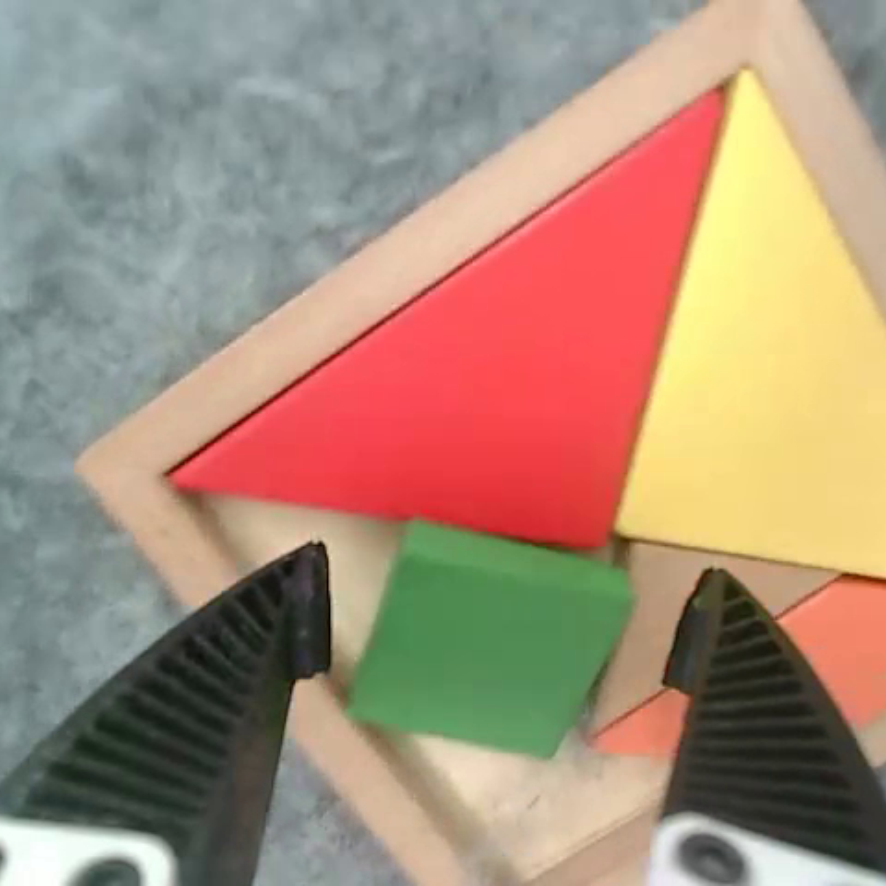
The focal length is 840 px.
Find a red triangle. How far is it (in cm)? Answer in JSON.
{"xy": [477, 397], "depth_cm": 12.7}
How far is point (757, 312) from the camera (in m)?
0.125
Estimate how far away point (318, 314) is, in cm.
12.5
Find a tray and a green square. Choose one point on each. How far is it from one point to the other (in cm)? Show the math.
Tray: at (419, 251), depth ≈ 12.3 cm
Green square: at (493, 637), depth ≈ 12.8 cm
Offset in the image plane ≈ 5.9 cm
Depth offset = 12.8 - 12.3 = 0.5 cm
Distance = √(offset in the image plane² + depth offset²) = √(5.9² + 0.5²) = 5.9 cm
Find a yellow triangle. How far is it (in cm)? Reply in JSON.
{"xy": [781, 408], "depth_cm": 12.9}
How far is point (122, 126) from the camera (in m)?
0.126
